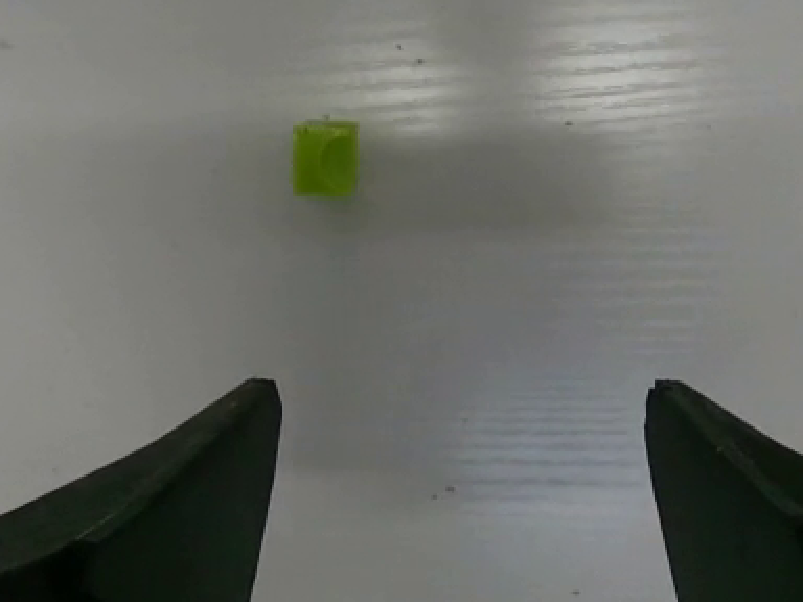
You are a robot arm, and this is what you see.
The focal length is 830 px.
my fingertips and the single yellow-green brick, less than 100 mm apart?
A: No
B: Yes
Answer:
B
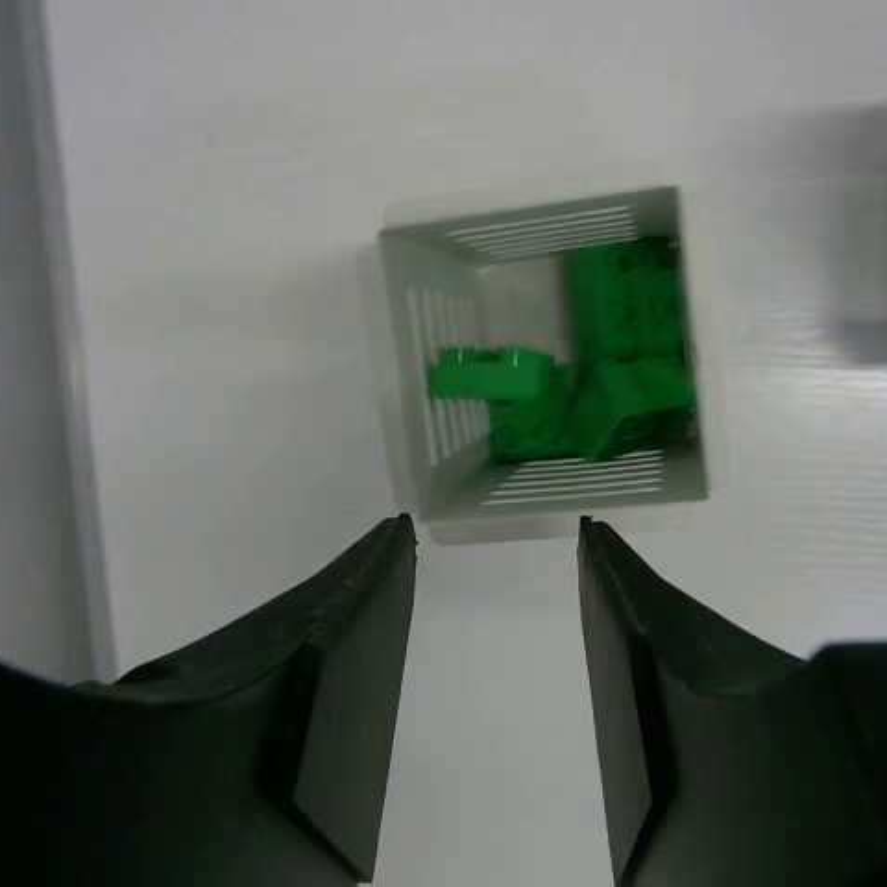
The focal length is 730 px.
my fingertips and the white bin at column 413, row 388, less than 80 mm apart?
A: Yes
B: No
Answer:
A
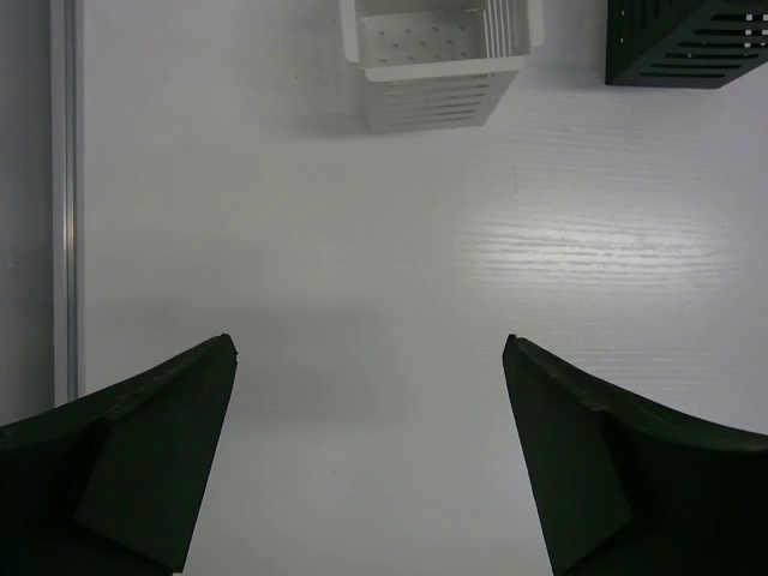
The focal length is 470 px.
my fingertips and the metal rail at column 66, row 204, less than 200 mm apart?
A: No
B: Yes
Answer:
A
